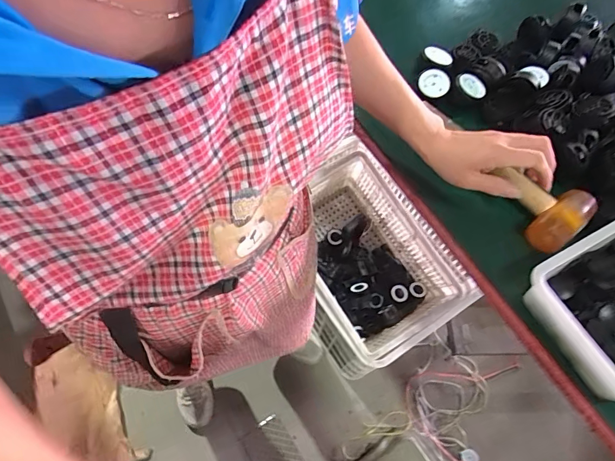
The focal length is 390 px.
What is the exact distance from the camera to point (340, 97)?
28.7 centimetres

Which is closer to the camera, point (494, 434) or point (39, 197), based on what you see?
point (39, 197)

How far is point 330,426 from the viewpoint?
1213mm

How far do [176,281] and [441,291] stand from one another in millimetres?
896

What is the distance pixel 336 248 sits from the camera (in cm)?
118.5

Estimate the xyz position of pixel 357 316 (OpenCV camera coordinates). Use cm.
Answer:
(13.8, 23.7, 108.5)

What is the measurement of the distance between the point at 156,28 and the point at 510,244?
0.509 meters

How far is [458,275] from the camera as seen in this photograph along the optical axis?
42.80 inches

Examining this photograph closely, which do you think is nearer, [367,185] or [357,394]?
[367,185]

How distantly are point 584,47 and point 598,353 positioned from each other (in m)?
0.450

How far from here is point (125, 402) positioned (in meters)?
1.189

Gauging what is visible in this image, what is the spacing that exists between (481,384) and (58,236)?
1.398 m

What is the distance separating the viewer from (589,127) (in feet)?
1.737

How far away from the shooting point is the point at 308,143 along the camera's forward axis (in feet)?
0.902

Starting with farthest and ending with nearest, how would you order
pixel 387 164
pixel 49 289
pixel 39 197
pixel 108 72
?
pixel 387 164 > pixel 49 289 > pixel 39 197 > pixel 108 72

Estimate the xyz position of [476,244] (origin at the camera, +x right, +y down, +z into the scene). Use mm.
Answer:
(240, 20, 561)

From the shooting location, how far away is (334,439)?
3.913 ft

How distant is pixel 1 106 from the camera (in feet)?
0.560

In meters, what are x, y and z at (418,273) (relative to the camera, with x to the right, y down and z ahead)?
(0.319, 0.123, 1.129)

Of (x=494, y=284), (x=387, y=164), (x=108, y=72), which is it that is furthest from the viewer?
(x=387, y=164)

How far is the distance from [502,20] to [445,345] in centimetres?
99.5

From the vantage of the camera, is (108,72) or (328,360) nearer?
(108,72)

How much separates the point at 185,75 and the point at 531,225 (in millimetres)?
494
